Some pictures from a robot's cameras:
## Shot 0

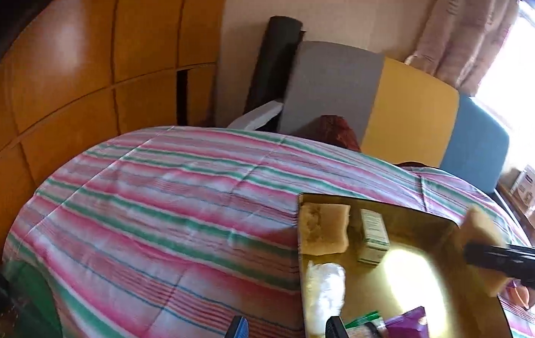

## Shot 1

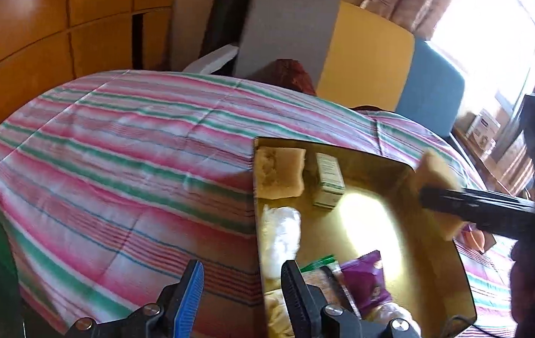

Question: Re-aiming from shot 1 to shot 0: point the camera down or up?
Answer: up

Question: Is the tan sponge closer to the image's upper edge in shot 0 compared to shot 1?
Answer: no

